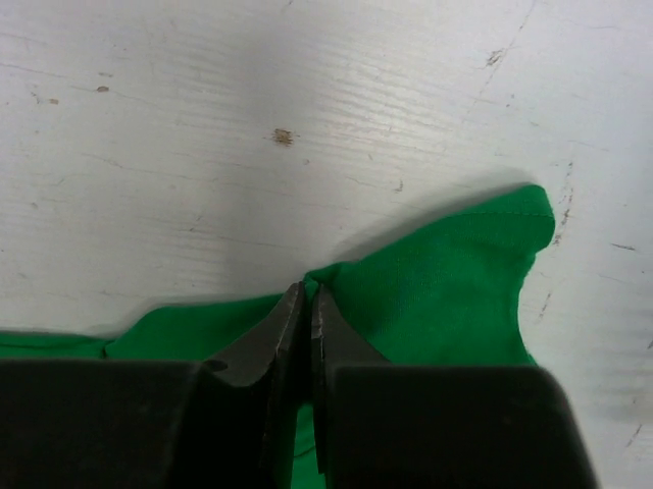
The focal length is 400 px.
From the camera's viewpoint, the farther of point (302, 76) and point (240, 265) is point (240, 265).
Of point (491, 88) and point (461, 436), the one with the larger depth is point (491, 88).
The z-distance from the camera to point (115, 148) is 126mm.
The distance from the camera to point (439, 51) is 126mm.
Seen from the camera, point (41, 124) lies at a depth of 121mm.
